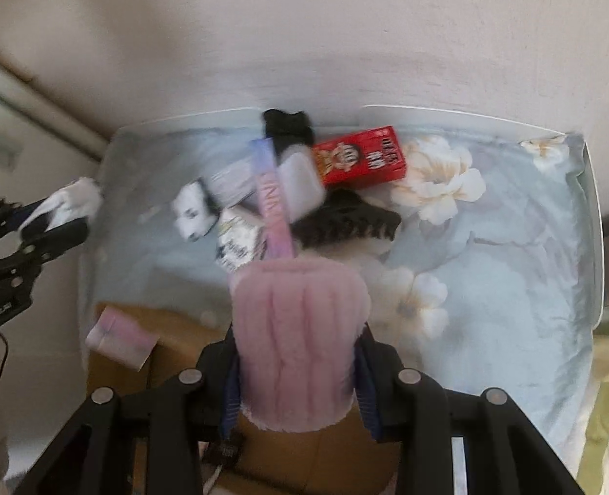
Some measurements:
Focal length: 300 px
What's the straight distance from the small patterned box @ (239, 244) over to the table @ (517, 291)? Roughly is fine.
roughly 295 mm
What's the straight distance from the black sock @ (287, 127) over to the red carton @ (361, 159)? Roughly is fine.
roughly 94 mm
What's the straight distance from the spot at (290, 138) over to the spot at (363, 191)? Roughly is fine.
roughly 101 mm
